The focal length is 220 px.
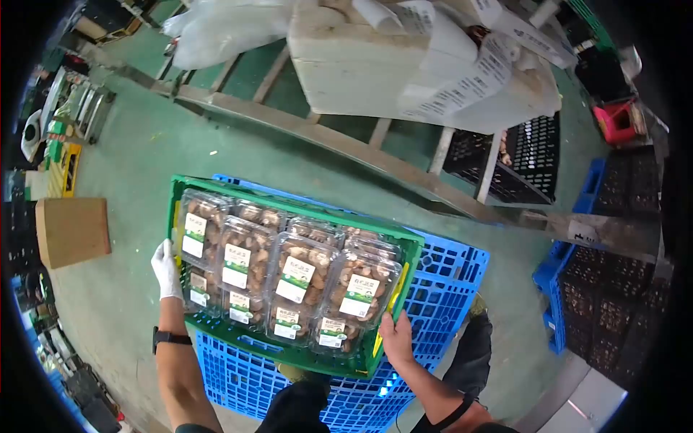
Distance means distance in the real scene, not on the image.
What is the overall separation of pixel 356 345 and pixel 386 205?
0.485 metres

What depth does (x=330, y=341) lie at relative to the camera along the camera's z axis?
1.597 ft

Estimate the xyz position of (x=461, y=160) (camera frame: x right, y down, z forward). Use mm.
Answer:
(430, -174, 705)

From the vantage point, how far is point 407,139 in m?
0.748

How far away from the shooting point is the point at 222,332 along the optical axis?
18.59 inches

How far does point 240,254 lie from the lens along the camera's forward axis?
411 millimetres

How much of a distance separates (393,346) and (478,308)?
2.091 feet

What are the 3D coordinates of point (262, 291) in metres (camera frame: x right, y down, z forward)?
(-0.177, 0.181, 0.442)

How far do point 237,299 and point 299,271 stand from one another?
228 mm

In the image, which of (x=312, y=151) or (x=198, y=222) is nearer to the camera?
(x=198, y=222)

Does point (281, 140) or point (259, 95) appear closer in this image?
point (259, 95)

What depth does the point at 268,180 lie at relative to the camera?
0.800m

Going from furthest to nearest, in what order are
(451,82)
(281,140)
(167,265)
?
(281,140) → (167,265) → (451,82)

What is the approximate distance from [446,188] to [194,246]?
0.585m

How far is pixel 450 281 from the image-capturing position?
2.193 ft

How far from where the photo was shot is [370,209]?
31.16 inches

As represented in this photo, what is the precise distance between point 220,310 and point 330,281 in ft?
1.150

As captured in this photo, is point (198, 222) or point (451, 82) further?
point (198, 222)

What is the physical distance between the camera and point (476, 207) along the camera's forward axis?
17.94 inches

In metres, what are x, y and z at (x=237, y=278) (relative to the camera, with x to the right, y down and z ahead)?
(-0.220, 0.147, 0.414)

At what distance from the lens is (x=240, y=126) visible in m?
0.766

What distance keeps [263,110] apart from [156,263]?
0.434 metres

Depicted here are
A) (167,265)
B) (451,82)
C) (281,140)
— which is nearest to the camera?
(451,82)
